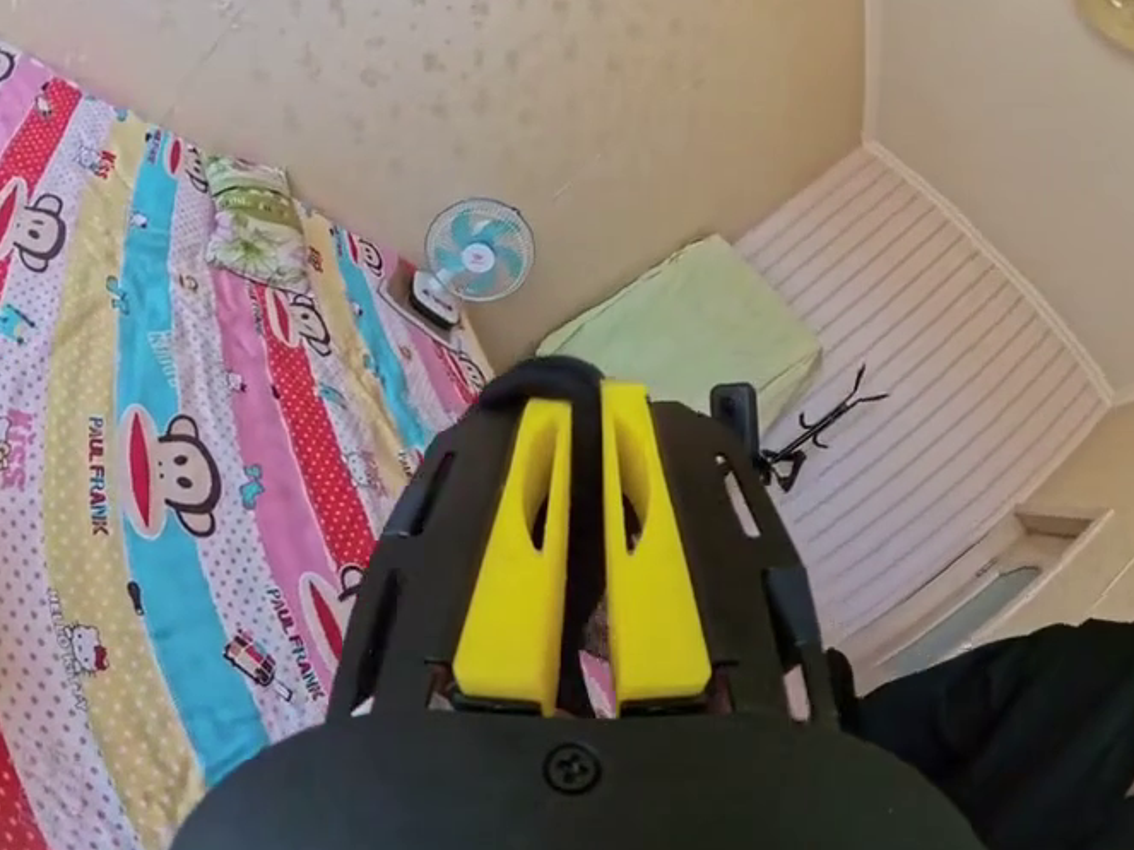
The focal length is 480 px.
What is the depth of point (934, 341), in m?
2.550
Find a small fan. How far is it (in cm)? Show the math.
Position in the image: (478, 248)
Edges: (445, 210), (489, 301)
Apparent size = sqrt((489 - 445)^2 + (301 - 210)^2) = 101 px
Physical size ≈ 37.9 cm
Depth = focal length * physical size / apparent size = 480 * 37.9 / 101 = 180.1 cm
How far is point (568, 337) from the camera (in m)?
2.875
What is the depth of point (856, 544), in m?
2.456
